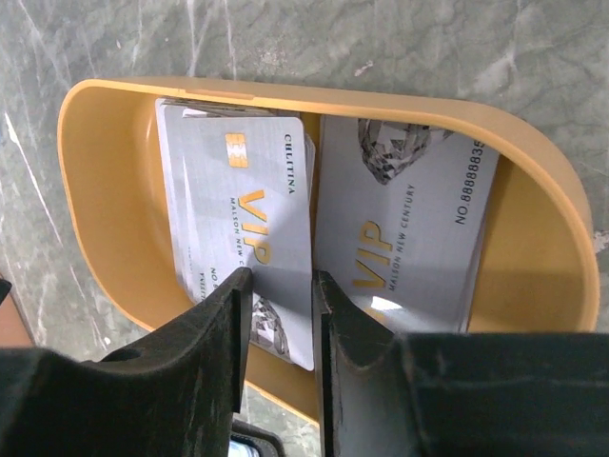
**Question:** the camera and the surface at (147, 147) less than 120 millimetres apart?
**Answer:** no

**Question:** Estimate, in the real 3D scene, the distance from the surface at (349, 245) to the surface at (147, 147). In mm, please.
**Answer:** 117 millimetres

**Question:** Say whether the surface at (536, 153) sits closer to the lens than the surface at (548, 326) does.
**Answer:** yes

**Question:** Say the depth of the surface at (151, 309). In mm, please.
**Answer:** 181 millimetres

